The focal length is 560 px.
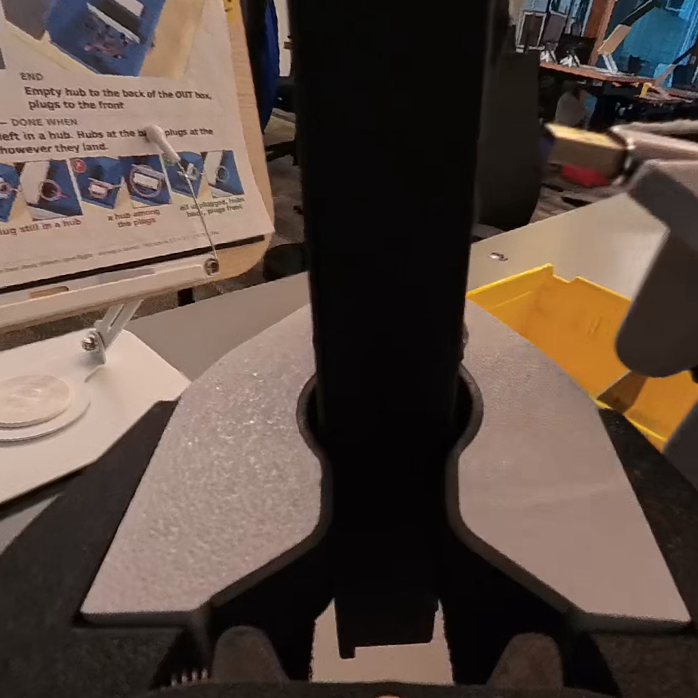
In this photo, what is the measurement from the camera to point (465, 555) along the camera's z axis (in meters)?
0.069

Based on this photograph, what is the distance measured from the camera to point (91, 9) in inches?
13.05

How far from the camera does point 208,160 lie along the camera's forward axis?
394 millimetres

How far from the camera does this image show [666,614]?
61 millimetres

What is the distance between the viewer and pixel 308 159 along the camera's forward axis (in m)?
0.063

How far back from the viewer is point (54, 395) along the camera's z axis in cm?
45.2

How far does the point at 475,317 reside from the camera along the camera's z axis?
115 millimetres

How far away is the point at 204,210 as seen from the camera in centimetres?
39.1

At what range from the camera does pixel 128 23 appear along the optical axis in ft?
1.137
